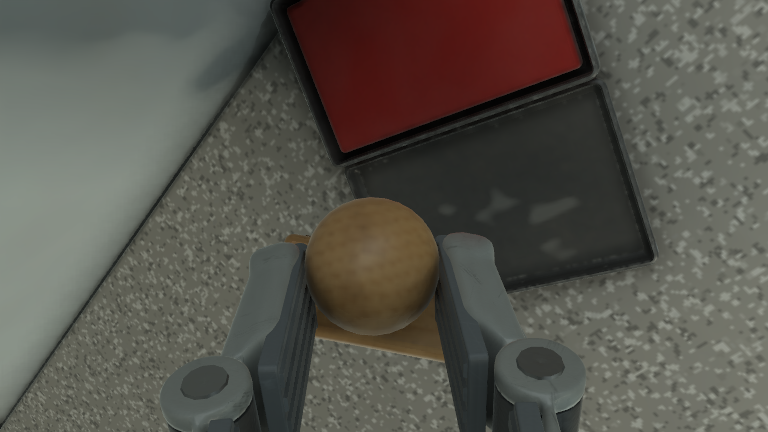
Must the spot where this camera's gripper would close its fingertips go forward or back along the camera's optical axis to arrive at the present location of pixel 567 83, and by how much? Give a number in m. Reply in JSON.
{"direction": "forward", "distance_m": 0.070}

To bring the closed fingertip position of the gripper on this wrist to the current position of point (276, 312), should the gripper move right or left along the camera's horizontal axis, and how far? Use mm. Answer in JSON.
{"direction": "left", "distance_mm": 19}

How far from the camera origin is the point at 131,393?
14.57 inches

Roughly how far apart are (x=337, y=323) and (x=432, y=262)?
0.084 ft

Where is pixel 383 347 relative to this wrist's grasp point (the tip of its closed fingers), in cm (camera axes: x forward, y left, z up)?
(4.5, -0.2, -1.7)

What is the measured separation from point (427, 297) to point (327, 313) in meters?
0.02

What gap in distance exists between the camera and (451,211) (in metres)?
0.25

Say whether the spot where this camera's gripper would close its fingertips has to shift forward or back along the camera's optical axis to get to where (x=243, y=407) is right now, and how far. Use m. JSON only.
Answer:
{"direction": "back", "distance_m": 0.037}

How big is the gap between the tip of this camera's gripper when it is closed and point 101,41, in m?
0.12

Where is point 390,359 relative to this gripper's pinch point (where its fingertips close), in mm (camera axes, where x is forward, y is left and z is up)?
(153, -5, -46)

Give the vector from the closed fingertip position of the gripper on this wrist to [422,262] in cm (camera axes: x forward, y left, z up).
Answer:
(-0.6, -1.0, 1.3)

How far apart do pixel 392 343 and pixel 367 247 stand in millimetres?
63

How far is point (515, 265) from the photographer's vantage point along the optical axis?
0.25 metres

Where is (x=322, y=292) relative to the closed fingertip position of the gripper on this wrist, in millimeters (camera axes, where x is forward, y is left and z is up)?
(-6, 11, 6)

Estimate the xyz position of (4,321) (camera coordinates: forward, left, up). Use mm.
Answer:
(293, 186, -52)

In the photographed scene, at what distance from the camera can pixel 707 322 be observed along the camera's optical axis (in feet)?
0.74

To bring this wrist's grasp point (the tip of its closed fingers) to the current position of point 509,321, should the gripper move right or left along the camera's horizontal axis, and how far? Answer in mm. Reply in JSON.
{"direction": "right", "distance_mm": 26}

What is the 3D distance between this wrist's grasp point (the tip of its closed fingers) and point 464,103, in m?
0.11

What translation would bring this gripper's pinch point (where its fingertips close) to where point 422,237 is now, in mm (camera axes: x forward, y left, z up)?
(-4, -11, 18)

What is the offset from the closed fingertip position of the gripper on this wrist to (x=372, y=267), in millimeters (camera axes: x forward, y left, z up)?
(-10, 0, 12)
